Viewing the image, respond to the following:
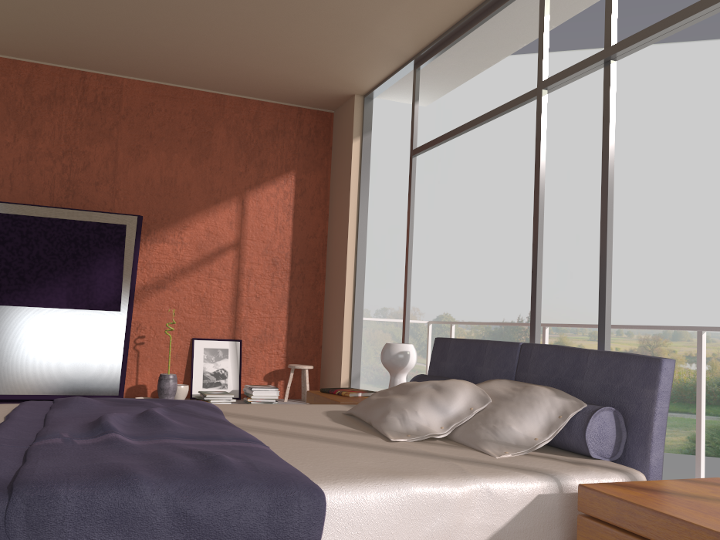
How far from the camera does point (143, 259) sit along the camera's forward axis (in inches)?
242

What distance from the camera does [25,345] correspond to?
17.5 feet

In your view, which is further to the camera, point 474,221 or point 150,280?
point 474,221

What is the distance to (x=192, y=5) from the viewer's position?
15.5 ft

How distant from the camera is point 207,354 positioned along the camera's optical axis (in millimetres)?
6283

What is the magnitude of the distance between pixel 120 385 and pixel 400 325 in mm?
18206

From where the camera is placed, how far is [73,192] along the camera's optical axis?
5.97m

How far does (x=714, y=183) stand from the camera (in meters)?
20.9

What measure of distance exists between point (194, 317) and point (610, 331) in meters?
4.05

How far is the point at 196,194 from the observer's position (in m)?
6.37

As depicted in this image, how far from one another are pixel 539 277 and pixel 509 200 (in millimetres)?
19499

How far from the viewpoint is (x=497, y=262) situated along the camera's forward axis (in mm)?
22658

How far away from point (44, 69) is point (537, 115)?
436cm

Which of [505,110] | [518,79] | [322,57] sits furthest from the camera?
[518,79]

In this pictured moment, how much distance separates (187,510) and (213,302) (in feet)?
15.9

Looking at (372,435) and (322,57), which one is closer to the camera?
(372,435)

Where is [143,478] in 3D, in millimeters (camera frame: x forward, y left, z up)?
(1656, 526, -509)

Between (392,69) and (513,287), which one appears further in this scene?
(513,287)

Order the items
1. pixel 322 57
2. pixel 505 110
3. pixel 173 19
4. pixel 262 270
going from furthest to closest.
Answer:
pixel 262 270 > pixel 322 57 > pixel 173 19 > pixel 505 110

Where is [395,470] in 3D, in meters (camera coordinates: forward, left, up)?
(2.06, -0.11, -0.61)

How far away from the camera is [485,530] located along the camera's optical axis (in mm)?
1991

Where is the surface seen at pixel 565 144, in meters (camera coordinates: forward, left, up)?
(22.36, -6.67, 4.08)

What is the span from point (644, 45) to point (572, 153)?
65.7 feet
